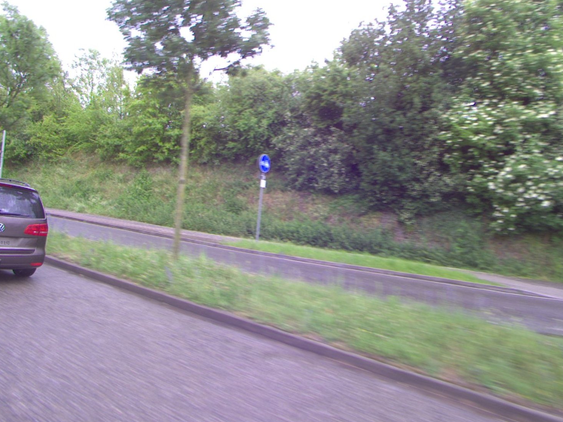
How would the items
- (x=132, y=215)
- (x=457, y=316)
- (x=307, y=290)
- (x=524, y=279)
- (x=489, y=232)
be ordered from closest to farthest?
1. (x=457, y=316)
2. (x=307, y=290)
3. (x=524, y=279)
4. (x=489, y=232)
5. (x=132, y=215)

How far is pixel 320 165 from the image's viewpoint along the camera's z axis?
1649 cm

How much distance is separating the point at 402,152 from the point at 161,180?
541 inches

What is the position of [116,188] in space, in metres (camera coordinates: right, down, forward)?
(-10.05, -1.29, 23.29)

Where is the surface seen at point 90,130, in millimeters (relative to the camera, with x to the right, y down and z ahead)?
(-12653, -5102, 25575)

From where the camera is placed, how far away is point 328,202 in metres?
16.7

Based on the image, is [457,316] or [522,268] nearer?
[457,316]

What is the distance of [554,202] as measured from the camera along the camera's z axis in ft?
39.8

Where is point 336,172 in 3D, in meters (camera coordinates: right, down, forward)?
(2.31, -1.53, 15.84)

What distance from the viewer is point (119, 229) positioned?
1557 cm

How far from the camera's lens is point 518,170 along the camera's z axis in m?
12.2

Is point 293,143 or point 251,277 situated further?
point 293,143

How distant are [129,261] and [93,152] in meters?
22.3

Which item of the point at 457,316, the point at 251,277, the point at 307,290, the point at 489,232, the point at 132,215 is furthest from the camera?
the point at 132,215

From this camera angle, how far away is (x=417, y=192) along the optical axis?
14367 mm

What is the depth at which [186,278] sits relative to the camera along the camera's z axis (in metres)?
6.89

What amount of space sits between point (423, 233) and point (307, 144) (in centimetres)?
608

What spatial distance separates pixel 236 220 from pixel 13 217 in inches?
450

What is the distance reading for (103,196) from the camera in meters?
23.5

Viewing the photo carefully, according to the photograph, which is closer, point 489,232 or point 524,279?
point 524,279

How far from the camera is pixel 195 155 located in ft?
72.1

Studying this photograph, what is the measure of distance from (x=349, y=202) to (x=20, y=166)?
25879 millimetres

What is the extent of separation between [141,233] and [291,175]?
6.79 metres
